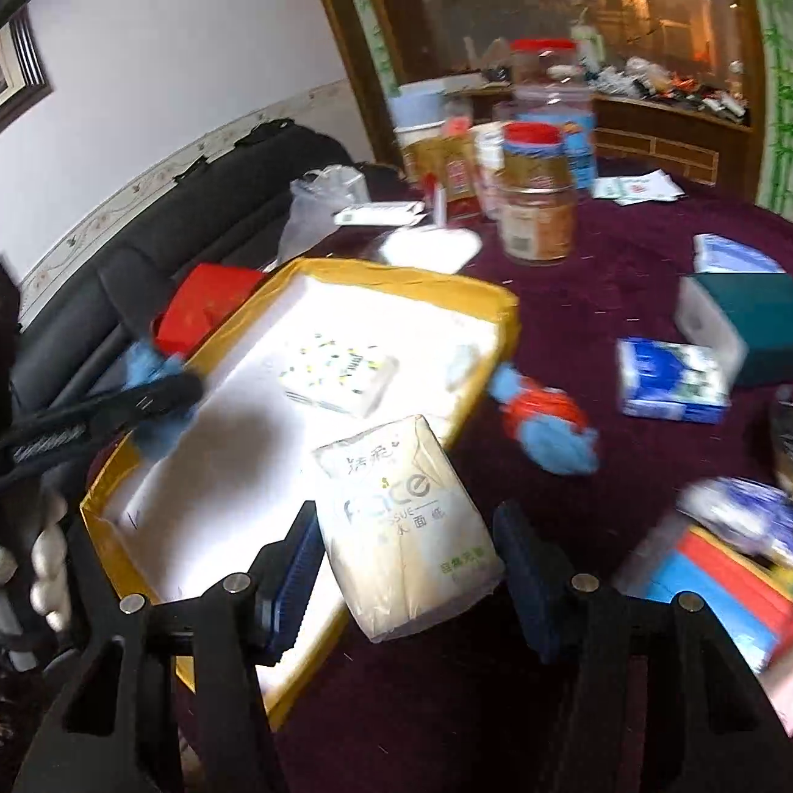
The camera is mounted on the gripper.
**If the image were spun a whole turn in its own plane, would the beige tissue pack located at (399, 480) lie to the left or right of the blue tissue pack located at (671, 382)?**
Left.

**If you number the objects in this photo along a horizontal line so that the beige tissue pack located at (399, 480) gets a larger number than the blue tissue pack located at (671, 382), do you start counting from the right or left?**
Right.

